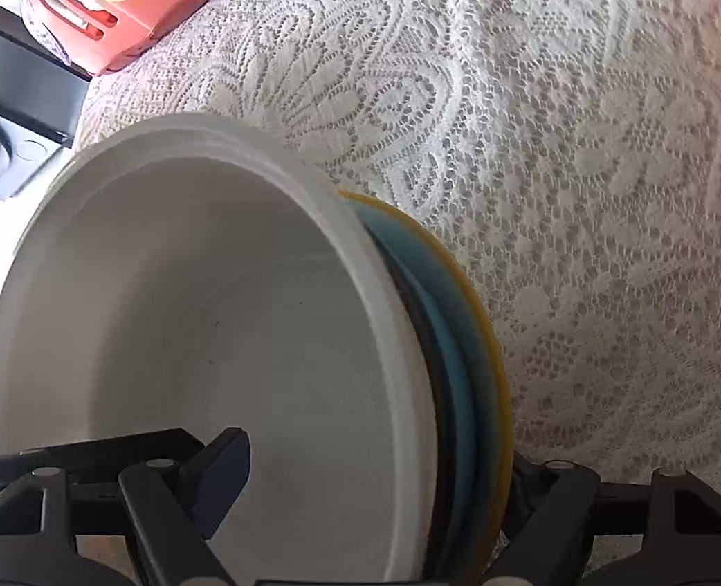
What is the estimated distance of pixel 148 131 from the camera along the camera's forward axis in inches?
4.16

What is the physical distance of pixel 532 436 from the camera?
0.167 metres

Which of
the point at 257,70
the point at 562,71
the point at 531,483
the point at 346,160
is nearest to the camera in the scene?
the point at 531,483

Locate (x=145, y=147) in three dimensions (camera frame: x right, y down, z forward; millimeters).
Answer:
(-50, -34, 109)

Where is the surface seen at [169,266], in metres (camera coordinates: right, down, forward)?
(-0.054, -0.008, 0.138)

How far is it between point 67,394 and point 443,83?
0.203 meters

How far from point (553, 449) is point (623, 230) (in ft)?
0.267

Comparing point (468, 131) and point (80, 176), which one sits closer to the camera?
point (80, 176)

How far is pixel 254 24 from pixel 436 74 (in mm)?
178

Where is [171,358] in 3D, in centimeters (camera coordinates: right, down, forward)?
(-5.7, 2.0, 14.8)

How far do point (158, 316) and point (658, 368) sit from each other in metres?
0.160

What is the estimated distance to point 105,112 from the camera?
445 mm

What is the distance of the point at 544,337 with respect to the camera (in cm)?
17.4

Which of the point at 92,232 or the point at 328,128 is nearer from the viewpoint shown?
the point at 92,232

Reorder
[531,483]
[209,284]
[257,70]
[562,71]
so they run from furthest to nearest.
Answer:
[257,70] > [562,71] > [209,284] > [531,483]

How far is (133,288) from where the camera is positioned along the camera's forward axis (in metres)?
0.140

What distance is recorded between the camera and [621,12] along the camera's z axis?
185mm

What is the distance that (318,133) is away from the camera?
0.263m

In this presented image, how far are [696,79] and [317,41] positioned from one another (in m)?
0.214

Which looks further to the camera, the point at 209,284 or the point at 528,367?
the point at 528,367

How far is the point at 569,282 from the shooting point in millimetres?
174

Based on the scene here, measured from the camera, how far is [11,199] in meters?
1.880
